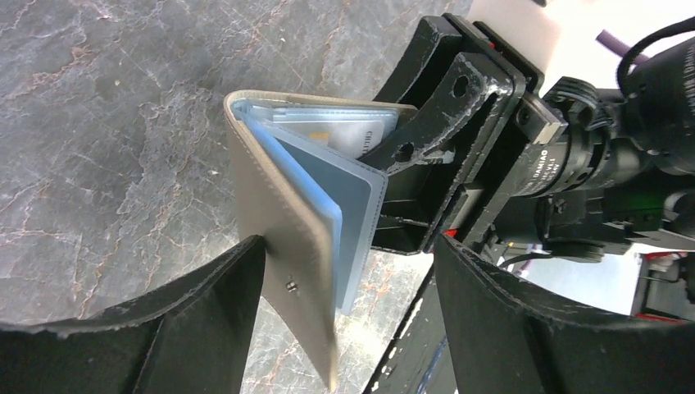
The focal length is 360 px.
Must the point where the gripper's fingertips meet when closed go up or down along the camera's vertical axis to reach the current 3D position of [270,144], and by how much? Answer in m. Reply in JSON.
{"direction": "up", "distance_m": 0.036}

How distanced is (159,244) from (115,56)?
11.5 cm

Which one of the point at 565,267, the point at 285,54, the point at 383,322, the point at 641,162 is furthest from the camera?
the point at 565,267

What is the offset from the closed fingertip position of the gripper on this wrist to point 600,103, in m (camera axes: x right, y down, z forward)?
(0.116, -0.062, 0.013)

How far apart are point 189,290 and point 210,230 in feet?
0.528

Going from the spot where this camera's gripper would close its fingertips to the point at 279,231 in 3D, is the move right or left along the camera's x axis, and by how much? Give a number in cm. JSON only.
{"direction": "left", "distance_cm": 2.3}

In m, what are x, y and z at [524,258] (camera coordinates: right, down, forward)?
(0.199, 0.070, 0.411)

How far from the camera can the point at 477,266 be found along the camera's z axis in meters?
0.104

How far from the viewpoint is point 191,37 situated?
234 millimetres

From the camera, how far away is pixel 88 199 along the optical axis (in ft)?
0.652

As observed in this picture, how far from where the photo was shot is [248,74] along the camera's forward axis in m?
0.258

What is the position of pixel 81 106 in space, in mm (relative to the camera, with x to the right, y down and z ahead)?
(-153, -52, 197)

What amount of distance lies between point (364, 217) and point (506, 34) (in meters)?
0.093

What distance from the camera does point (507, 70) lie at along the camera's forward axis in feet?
0.406

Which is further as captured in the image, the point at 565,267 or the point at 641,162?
the point at 565,267

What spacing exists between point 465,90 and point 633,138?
0.091m

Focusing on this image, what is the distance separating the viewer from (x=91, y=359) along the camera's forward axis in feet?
0.166

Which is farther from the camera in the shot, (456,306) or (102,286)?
(102,286)

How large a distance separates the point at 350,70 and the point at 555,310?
283 millimetres

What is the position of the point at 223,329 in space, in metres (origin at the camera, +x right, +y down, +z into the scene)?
(-0.037, 0.038, 0.101)

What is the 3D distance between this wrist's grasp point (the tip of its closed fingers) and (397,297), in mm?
215

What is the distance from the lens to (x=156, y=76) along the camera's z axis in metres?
0.221

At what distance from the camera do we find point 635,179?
19.8 cm

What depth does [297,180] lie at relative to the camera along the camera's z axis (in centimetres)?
10.8

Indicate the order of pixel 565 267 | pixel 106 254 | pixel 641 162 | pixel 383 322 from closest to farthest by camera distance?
pixel 641 162, pixel 106 254, pixel 383 322, pixel 565 267

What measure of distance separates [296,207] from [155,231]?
156 millimetres
